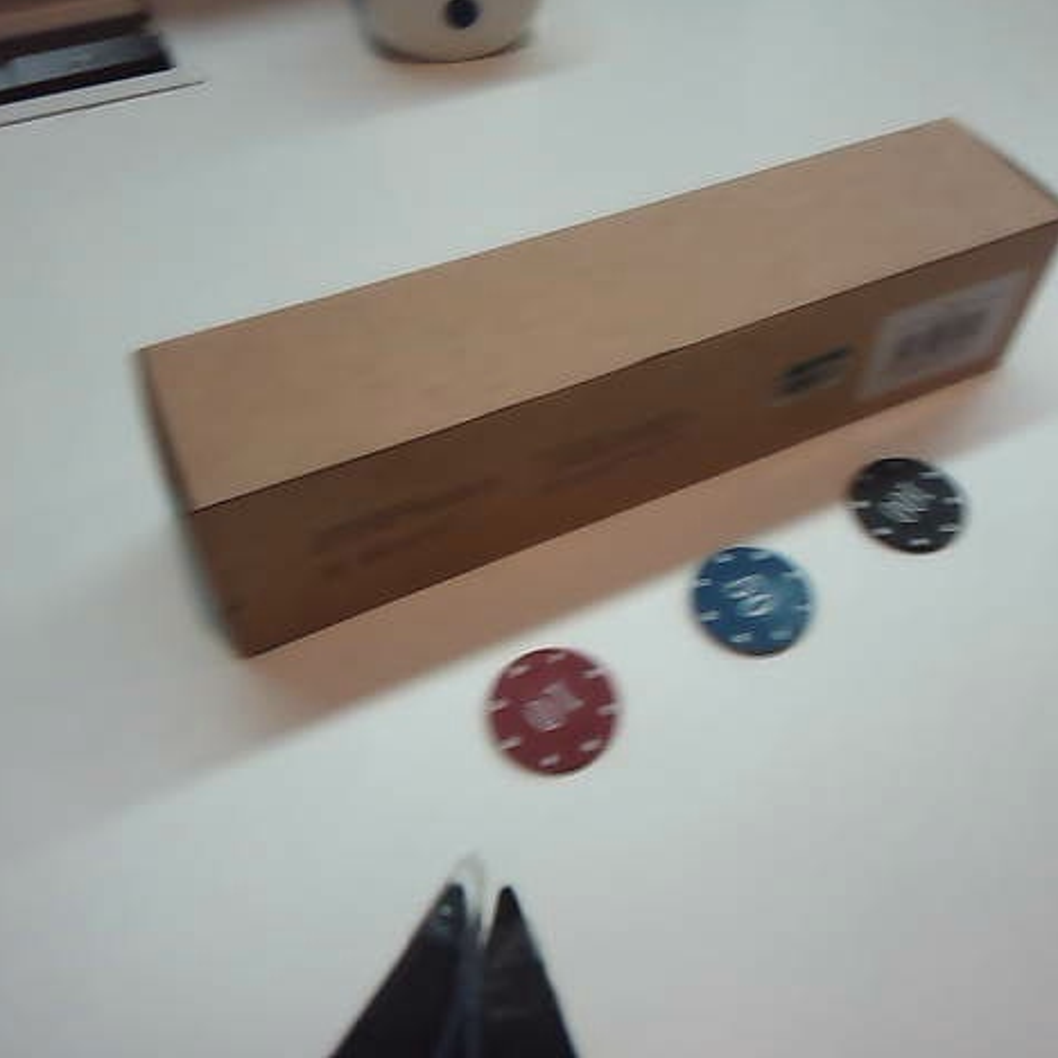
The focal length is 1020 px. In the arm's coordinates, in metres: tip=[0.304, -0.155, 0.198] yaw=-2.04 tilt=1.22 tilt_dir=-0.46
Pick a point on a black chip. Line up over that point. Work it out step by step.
Black chip: at (907, 503)
Where the gripper would land: below the picture
Error right in the picture ≈ 0.118 m
Error up in the picture ≈ 0.201 m
Picture right, in the arm's axes = (cos(yaw), sin(yaw)) = (cos(-2.04), sin(-2.04)) = (-0.452, -0.892)
Picture up, in the arm's axes = (-sin(yaw), cos(yaw)) = (0.892, -0.452)
Move = error right × picture right + error up × picture up = 0.118 × (-0.452, -0.892) + 0.201 × (0.892, -0.452) = (0.126, -0.196) m
Goal = tip + move = (0.304, -0.155) + (0.126, -0.196) = (0.430, -0.351) m
Distance to move = √(0.126² + (-0.196)²) = 0.233 m
Lined up already (within 0.02 m)? 0.233 ≥ 0.02, so no
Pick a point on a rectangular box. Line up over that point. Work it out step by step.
Rectangular box: at (579, 358)
Where the gripper would land: below the picture
Error right in the picture ≈ 0.007 m
Error up in the picture ≈ 0.192 m
Picture right, in the arm's axes = (cos(yaw), sin(yaw)) = (cos(-2.04), sin(-2.04)) = (-0.452, -0.892)
Picture up, in the arm's axes = (-sin(yaw), cos(yaw)) = (0.892, -0.452)
Move = error right × picture right + error up × picture up = 0.007 × (-0.452, -0.892) + 0.192 × (0.892, -0.452) = (0.168, -0.093) m
Goal = tip + move = (0.304, -0.155) + (0.168, -0.093) = (0.472, -0.248) m
Distance to move = √(0.168² + (-0.093)²) = 0.192 m
Lined up already (within 0.02 m)? 0.192 ≥ 0.02, so no
